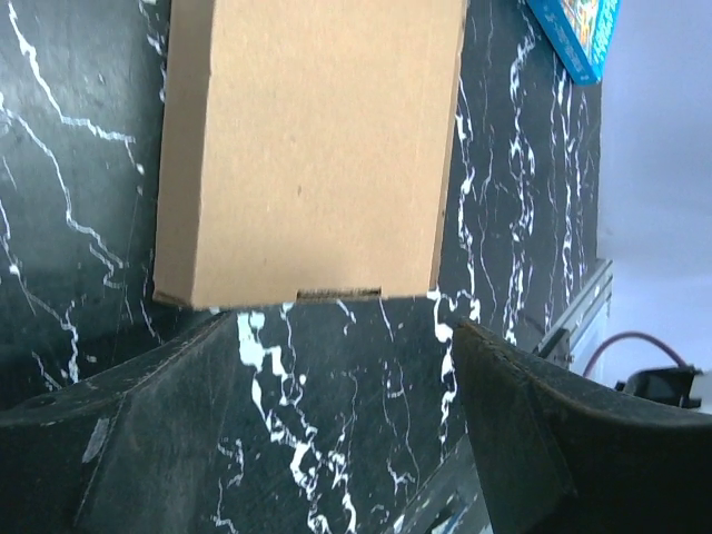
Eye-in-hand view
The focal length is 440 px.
1. How much left-right adjustment before the fingers are lined up with the blue colourfully printed box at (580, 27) in meters?
0.196 metres to the right
2. Estimate how far from the lens the blue colourfully printed box is. Measure in meters.
0.365 metres
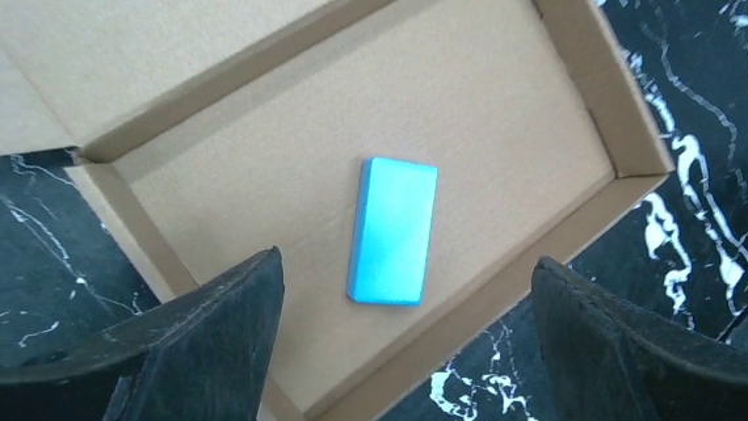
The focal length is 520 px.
3. How much left-right adjustment before the fingers are lined up with the small blue block in meters?
0.007 metres to the left
4. Estimate how far from the lens the small blue block is. Measure in meters.
0.205 metres
